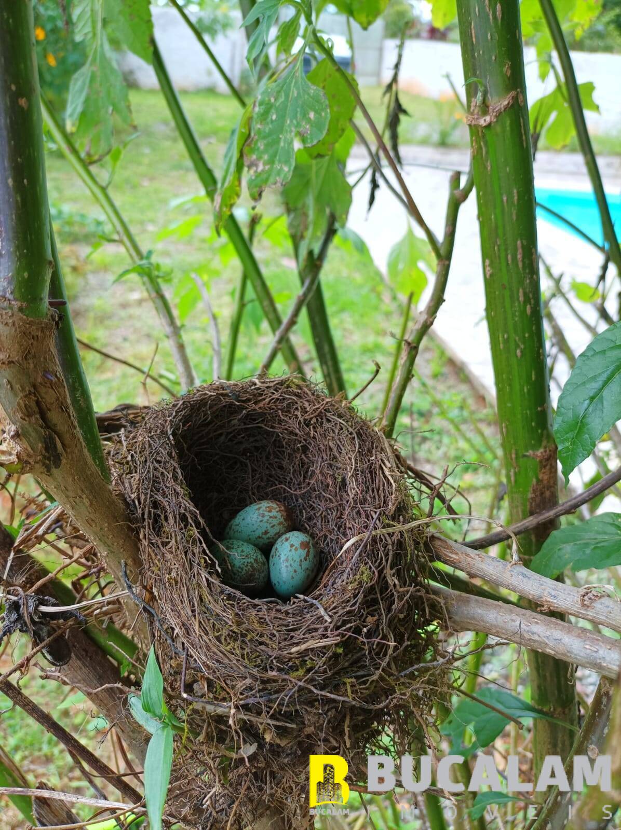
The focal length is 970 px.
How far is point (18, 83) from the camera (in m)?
0.380
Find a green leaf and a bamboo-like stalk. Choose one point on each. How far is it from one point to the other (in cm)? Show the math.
Green leaf: at (283, 127), depth ≈ 53.2 cm
Bamboo-like stalk: at (232, 221), depth ≈ 64.8 cm
Offset across the image ≈ 4.7 cm
Depth offset = 64.8 − 53.2 = 11.6 cm
Total distance = √(offset across the image² + depth offset²) = √(4.7² + 11.6²) = 12.5 cm
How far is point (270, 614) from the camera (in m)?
0.551
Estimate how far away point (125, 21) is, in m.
0.588
